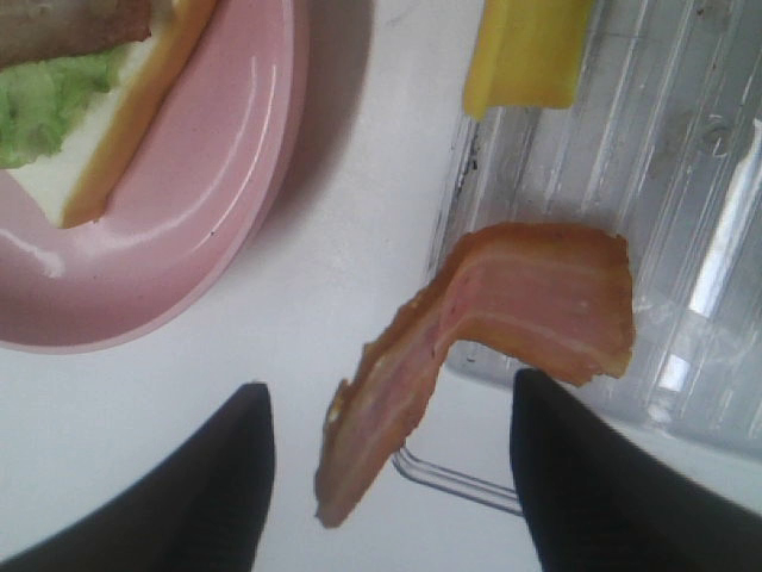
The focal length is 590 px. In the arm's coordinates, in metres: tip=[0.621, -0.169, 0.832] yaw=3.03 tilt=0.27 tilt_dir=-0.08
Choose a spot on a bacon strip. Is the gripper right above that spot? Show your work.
Bacon strip: pixel (541, 292)
Spot straight below the gripper: (381, 419)
Error right in the picture ≈ 0.031 m
Error up in the picture ≈ 0.003 m
Picture right, in the arm's axes = (cos(yaw), sin(yaw)) = (cos(3.03), sin(3.03)) = (-0.994, 0.111)
Picture up, in the arm's axes = (-sin(yaw), cos(yaw)) = (-0.111, -0.994)
Move = error right × picture right + error up × picture up = 0.031 × (-0.994, 0.111) + 0.003 × (-0.111, -0.994) = (-0.031, 0.000) m
New position = tip + move = (0.621, -0.169) + (-0.031, 0.000) = (0.590, -0.169) m
Length of the move = √((-0.031)² + 0.000²) = 0.031 m
Lined up (within 0.02 m)? 0.031 ≥ 0.02, so no
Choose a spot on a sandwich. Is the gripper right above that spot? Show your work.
Sandwich: pixel (91, 68)
Spot straight below the gripper: (381, 419)
Error right in the picture ≈ -0.104 m
Error up in the picture ≈ 0.061 m
Picture right, in the arm's axes = (cos(yaw), sin(yaw)) = (cos(3.03), sin(3.03)) = (-0.994, 0.111)
Picture up, in the arm's axes = (-sin(yaw), cos(yaw)) = (-0.111, -0.994)
Move = error right × picture right + error up × picture up = -0.104 × (-0.994, 0.111) + 0.061 × (-0.111, -0.994) = (0.097, -0.072) m
New position = tip + move = (0.621, -0.169) + (0.097, -0.072) = (0.718, -0.241) m
Length of the move = √(0.097² + (-0.072)²) = 0.121 m
Lined up (within 0.02 m)? 0.121 ≥ 0.02, so no
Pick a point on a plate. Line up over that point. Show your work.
Plate: pixel (88, 286)
Spot straight below the gripper: (381, 419)
Error right in the picture ≈ -0.129 m
Error up in the picture ≈ -0.016 m (measured parallel to the ground, though from here the point appears above the landing spot)
Picture right, in the arm's axes = (cos(yaw), sin(yaw)) = (cos(3.03), sin(3.03)) = (-0.994, 0.111)
Picture up, in the arm's axes = (-sin(yaw), cos(yaw)) = (-0.111, -0.994)
Move = error right × picture right + error up × picture up = -0.129 × (-0.994, 0.111) + (-0.016) × (-0.111, -0.994) = (0.130, 0.002) m
New position = tip + move = (0.621, -0.169) + (0.130, 0.002) = (0.751, -0.167) m
Length of the move = √(0.130² + 0.002²) = 0.130 m
Lined up before the move (within 0.02 m)? 0.130 ≥ 0.02, so no
